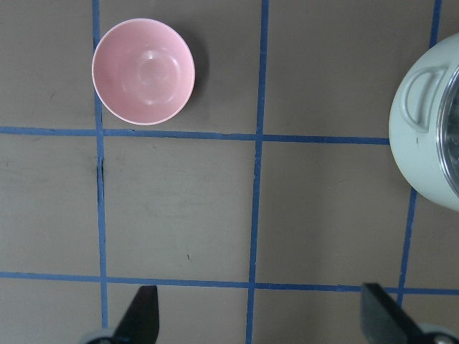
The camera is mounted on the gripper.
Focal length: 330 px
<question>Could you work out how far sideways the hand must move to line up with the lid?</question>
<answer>Right by 0.226 meters.</answer>
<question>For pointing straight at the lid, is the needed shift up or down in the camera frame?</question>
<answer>Up.</answer>
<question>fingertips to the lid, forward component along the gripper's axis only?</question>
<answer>0.213 meters.</answer>
